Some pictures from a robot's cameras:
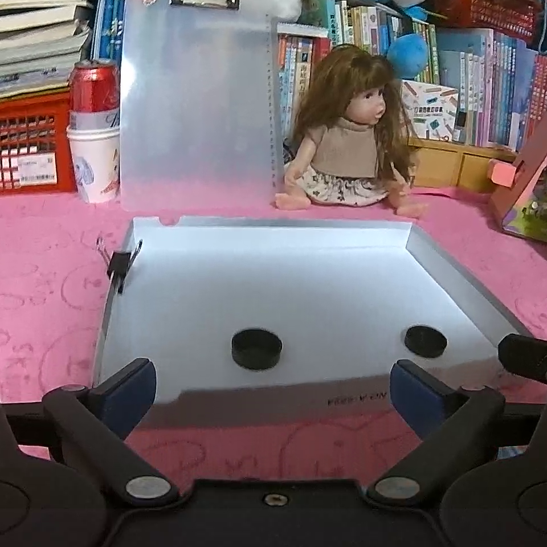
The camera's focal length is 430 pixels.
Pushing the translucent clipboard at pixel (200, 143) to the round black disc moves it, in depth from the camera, closer
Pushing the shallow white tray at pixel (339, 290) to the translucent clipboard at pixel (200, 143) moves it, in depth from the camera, farther
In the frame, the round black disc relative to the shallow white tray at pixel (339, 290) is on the left.
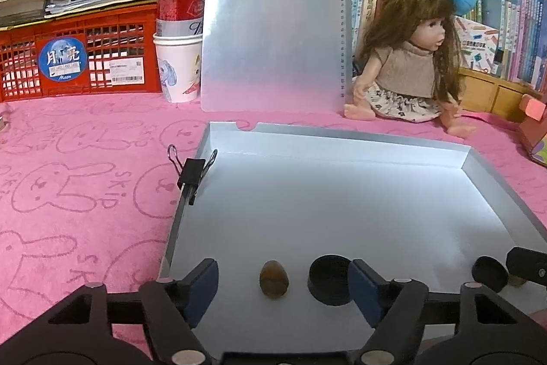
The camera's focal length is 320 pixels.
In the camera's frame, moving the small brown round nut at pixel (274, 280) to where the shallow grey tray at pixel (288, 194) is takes 0.009 m to the right, 0.049 m up and 0.087 m forward.
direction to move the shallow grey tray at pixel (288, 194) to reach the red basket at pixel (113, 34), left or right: left
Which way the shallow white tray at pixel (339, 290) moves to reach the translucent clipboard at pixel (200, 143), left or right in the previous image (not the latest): left.
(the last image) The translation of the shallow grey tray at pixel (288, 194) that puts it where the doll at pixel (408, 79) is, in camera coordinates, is 0.186 m to the right, 0.171 m up and 0.181 m forward.
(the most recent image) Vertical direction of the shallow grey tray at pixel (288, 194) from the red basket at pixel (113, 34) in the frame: down
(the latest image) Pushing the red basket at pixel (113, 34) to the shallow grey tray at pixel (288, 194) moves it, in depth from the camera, closer
